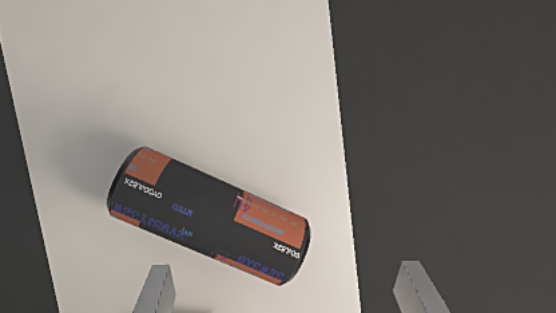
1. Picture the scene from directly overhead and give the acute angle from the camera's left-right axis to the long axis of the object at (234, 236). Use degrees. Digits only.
25
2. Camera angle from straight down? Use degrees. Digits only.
8
